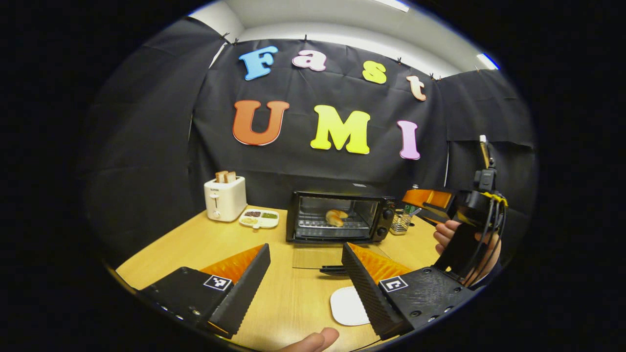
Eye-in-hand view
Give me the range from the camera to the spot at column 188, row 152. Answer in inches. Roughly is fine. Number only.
25
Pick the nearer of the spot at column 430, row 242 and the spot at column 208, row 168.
spot at column 430, row 242
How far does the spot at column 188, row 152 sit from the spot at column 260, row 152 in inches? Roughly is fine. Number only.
16
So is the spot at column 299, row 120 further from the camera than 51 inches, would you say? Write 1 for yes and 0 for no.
0
